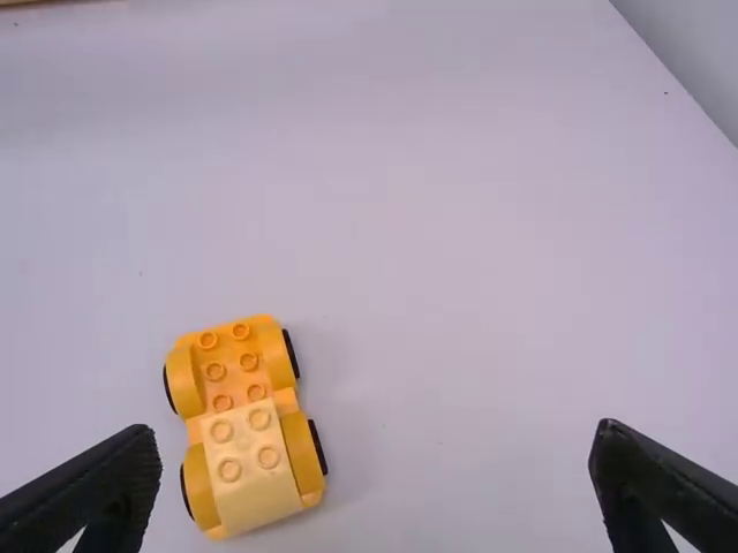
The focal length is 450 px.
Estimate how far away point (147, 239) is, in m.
0.267
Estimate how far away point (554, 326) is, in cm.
26.5
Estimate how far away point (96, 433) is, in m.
0.218
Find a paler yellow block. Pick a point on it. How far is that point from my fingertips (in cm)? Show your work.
Where the fingertips would meet: pixel (373, 447), depth ~ 9.5 cm
Paler yellow block: pixel (250, 446), depth ~ 18.5 cm
Ahead = object depth - fingertip depth = 18.5 - 9.5 = 9.0 cm
Right of the fingertips ~ -5.0 cm
Down from the fingertips ~ 3.3 cm
Distance = sqrt(ahead**2 + right**2 + down**2) = sqrt(9.0**2 + (-5.0)**2 + 3.3**2) = 10.8 cm
